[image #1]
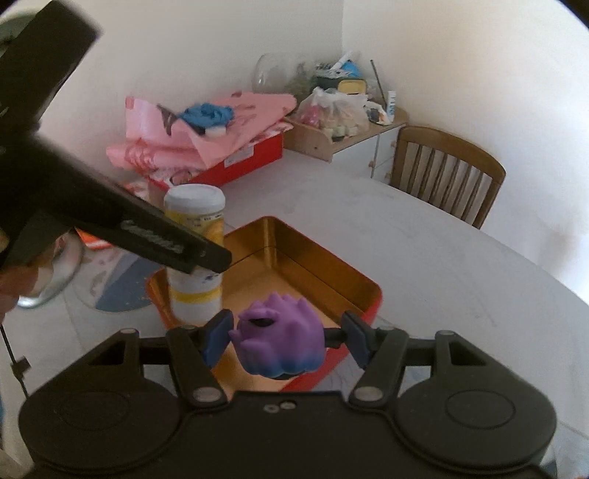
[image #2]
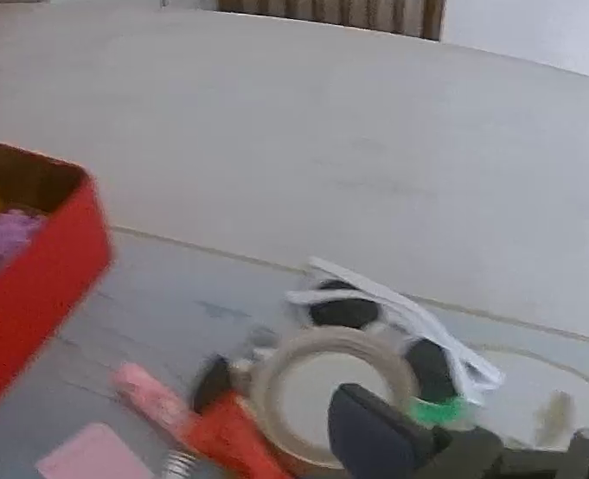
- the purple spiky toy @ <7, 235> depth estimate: 0.328 m
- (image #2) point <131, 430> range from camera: 0.304 m
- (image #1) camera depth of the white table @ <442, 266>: 0.371 m
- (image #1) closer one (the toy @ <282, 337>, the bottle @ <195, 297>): The toy
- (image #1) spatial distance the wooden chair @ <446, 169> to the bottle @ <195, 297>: 1.057 m
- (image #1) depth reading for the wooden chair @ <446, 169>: 0.916 m
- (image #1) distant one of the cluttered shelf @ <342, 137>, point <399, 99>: Point <399, 99>
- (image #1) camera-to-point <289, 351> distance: 0.116 m
